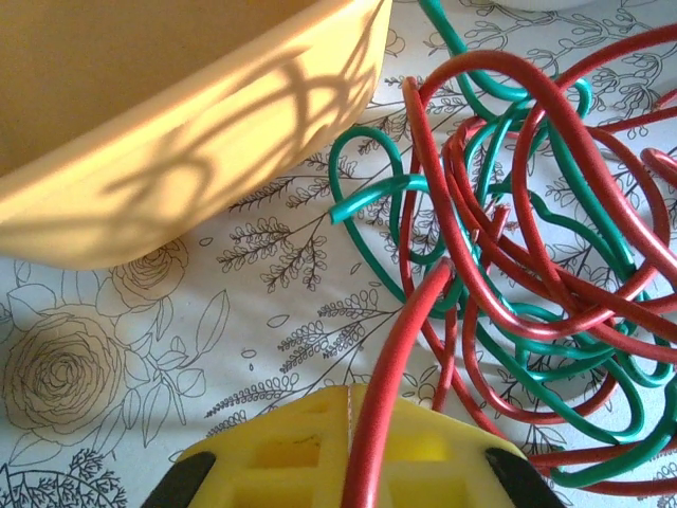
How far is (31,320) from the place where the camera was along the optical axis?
0.436 feet

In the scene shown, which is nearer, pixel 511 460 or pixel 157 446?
pixel 511 460

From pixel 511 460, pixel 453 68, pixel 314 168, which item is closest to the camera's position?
pixel 511 460

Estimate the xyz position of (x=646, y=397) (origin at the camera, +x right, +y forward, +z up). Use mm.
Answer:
(86, 115, -40)

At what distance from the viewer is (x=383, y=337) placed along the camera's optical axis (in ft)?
0.408

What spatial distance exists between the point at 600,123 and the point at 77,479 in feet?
0.657

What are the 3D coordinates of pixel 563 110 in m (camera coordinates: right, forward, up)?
(0.036, 0.066, 0.023)

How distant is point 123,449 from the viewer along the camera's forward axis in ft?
0.392

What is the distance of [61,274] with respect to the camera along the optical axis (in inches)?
5.40

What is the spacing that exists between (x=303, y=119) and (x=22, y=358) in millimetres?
116

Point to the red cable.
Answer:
[381,392]

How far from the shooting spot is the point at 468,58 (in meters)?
0.078

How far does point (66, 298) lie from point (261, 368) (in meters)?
0.070

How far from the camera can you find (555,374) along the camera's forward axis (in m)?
0.115

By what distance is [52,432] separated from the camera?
12.2cm

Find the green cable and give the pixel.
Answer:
(364,203)

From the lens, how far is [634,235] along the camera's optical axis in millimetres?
66

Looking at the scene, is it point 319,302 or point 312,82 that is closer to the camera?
point 312,82

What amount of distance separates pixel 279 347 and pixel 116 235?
0.181ft
